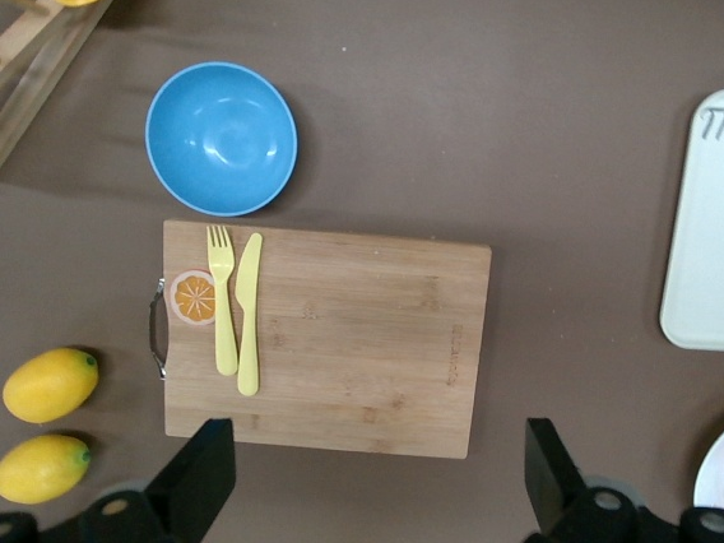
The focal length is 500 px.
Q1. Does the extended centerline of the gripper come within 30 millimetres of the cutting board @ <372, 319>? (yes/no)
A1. No

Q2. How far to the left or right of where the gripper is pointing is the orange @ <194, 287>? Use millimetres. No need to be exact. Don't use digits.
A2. Left by two hundred eleven millimetres

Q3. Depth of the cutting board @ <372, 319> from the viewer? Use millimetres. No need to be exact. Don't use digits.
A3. Five hundred nine millimetres

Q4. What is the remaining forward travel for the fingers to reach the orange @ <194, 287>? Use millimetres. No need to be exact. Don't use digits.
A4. Three hundred thirty-four millimetres

